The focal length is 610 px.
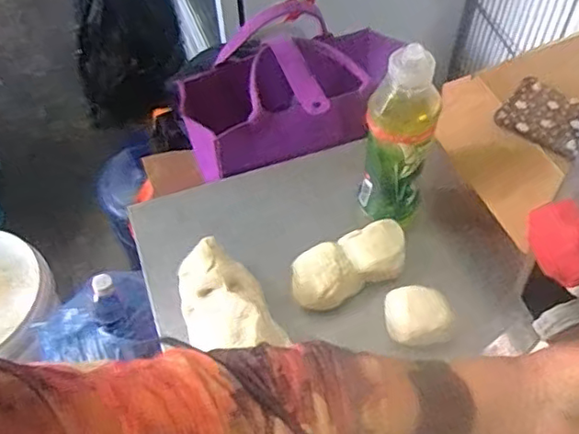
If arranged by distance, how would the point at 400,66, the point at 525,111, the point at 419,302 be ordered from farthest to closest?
1. the point at 525,111
2. the point at 419,302
3. the point at 400,66

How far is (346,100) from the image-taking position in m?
0.799

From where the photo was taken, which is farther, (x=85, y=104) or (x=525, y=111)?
(x=85, y=104)

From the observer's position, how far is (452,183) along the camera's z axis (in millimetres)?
696

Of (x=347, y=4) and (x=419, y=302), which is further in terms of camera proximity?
(x=347, y=4)

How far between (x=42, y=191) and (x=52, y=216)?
92mm

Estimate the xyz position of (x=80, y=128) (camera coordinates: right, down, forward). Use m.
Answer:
(-0.637, -0.270, 1.857)

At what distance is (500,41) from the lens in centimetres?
121.4

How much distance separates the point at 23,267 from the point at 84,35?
0.809 meters

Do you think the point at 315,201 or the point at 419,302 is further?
the point at 315,201

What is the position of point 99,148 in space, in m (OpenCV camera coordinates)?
(-0.564, -0.203, 1.809)

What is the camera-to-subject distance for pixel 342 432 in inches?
13.35

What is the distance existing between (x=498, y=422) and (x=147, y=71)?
1.594 meters

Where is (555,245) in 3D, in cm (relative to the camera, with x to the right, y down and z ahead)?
(13.6, 1.5, 31.2)

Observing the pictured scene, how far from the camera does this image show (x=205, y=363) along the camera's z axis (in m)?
0.347

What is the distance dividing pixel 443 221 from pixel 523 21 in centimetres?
65.8

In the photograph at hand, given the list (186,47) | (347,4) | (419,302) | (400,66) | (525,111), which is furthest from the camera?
(186,47)

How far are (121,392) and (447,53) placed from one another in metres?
1.293

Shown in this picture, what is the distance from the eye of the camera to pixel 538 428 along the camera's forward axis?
0.379 m

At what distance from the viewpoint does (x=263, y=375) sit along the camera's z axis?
1.153 ft

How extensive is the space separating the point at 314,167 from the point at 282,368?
1.365ft

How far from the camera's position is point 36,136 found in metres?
1.886

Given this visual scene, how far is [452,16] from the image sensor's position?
4.449 feet
